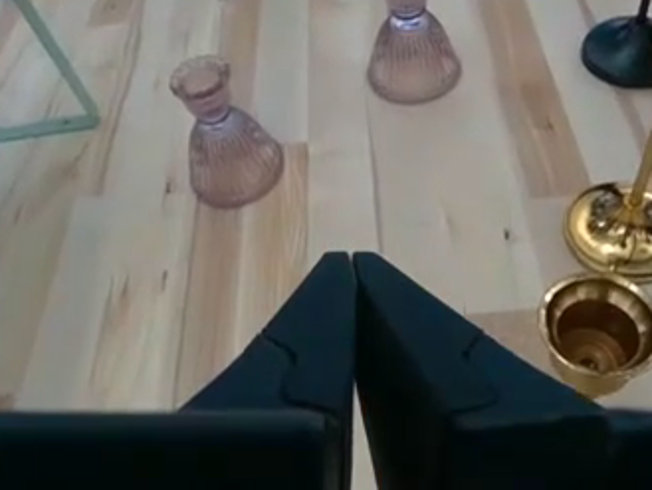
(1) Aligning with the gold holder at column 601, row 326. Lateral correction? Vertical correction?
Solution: 0.082m right, 0.054m down
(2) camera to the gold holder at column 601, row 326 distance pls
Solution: ~0.194m
